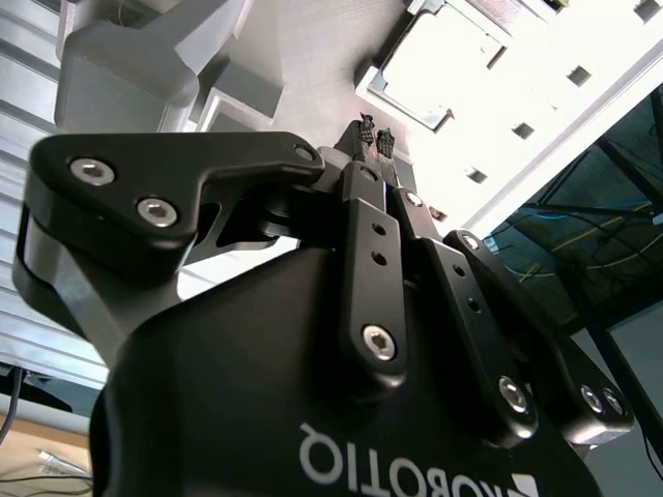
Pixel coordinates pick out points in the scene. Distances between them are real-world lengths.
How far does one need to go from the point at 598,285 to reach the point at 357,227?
1.613 meters

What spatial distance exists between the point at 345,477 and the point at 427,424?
21 mm

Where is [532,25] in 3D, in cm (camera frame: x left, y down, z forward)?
(-10.4, -11.3, 20.7)

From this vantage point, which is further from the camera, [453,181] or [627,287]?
[627,287]

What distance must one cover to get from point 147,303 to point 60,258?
0.81 inches

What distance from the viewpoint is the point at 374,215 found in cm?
10.7

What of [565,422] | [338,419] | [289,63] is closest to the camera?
[338,419]

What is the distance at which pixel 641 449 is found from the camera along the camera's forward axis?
103.1cm

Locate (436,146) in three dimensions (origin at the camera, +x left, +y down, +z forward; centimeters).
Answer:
(-6.8, -6.4, 26.0)

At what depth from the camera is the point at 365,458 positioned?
0.205 ft

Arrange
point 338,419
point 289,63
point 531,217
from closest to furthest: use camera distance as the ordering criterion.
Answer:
point 338,419
point 289,63
point 531,217

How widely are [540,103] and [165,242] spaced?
245 millimetres

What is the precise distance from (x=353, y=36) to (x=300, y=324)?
0.618 ft

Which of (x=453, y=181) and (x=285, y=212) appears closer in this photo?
(x=285, y=212)

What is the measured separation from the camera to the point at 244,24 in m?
0.212

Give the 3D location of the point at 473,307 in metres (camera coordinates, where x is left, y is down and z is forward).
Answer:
(-0.034, 0.014, 0.097)

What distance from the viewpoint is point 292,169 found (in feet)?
0.364

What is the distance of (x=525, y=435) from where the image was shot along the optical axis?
73 millimetres

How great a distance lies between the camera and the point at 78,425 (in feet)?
2.909

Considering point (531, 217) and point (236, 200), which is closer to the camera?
point (236, 200)

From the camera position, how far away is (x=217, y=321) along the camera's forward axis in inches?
2.68

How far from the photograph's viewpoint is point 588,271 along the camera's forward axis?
4.502ft

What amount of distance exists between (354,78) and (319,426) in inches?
8.17
